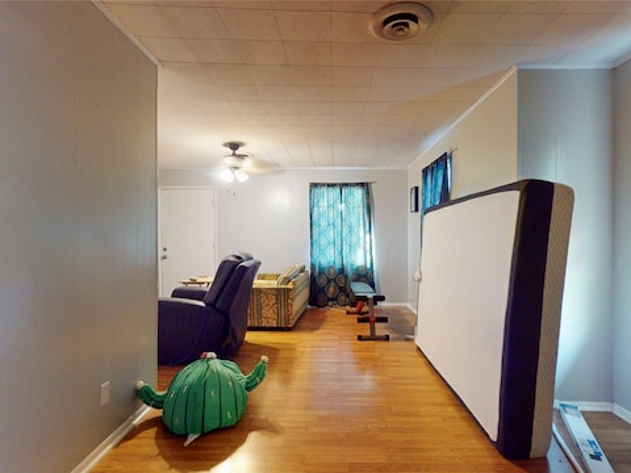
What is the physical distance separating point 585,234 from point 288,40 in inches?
89.8

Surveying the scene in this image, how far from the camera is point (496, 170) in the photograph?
2384mm

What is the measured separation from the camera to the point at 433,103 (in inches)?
107

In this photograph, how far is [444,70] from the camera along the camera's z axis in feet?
7.14

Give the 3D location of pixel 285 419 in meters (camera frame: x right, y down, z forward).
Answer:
(-0.18, 1.16, 2.07)

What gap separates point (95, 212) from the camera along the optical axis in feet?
5.49

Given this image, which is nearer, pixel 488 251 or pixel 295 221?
pixel 488 251

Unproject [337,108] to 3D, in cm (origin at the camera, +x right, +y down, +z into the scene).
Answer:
(21, -114, 287)

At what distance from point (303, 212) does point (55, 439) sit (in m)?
4.39

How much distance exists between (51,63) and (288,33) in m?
1.11

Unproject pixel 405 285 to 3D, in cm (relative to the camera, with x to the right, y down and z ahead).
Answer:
(155, 83, 539)

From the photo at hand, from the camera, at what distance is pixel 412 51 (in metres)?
1.96

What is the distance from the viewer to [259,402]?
7.53 ft

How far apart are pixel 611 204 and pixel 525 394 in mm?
1451

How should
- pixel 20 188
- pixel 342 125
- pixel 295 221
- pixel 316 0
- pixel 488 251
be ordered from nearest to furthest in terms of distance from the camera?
pixel 20 188
pixel 316 0
pixel 488 251
pixel 342 125
pixel 295 221

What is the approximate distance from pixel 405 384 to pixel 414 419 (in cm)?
49

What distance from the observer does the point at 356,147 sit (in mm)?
4210

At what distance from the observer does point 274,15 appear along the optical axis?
1.69m

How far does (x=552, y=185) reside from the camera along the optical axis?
5.09ft

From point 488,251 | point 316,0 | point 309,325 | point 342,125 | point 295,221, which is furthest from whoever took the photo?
point 295,221

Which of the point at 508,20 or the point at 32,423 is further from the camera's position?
the point at 508,20

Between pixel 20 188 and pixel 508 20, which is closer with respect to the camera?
pixel 20 188

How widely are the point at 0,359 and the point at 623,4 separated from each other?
10.3ft
